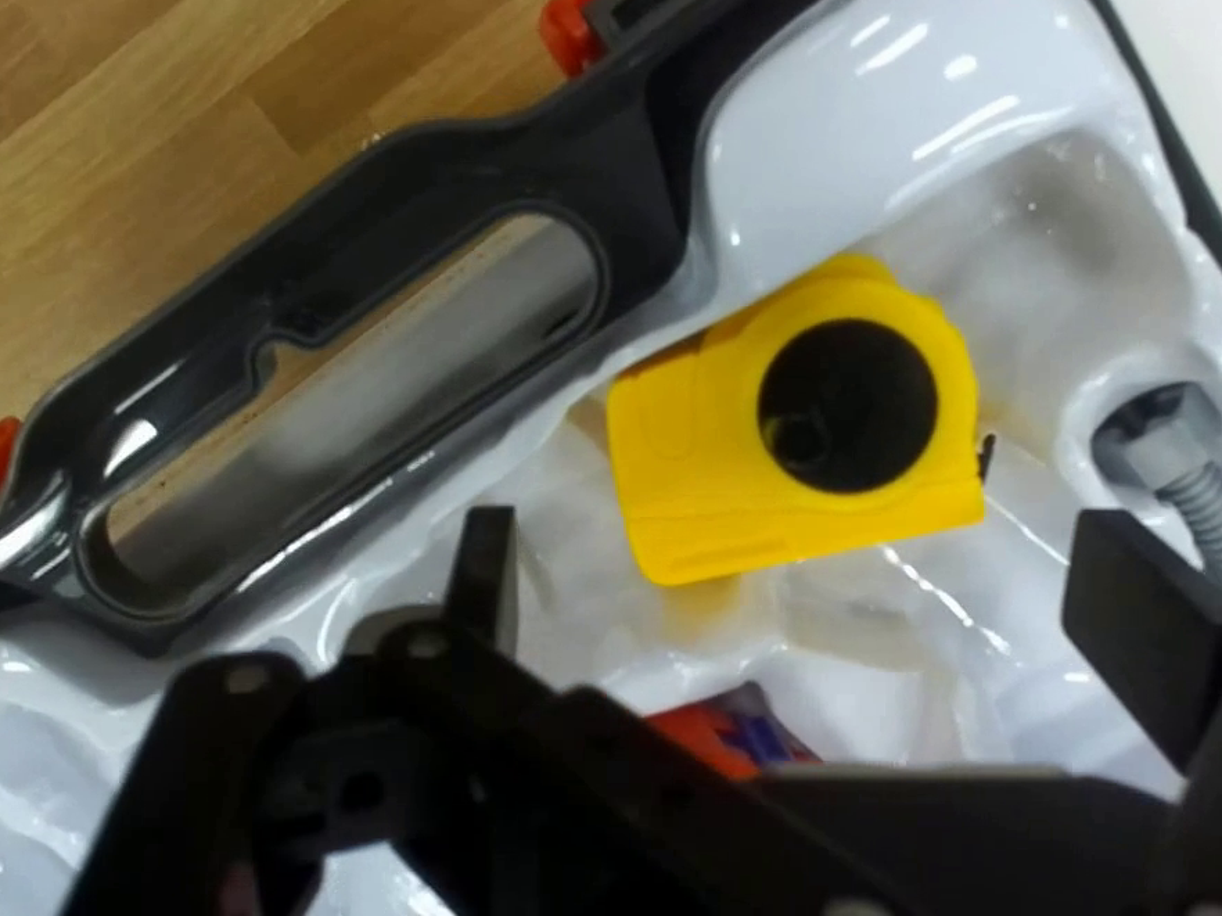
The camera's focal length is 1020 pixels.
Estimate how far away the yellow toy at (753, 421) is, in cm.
16.7
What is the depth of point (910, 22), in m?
0.144
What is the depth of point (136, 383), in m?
0.161
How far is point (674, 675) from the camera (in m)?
0.177
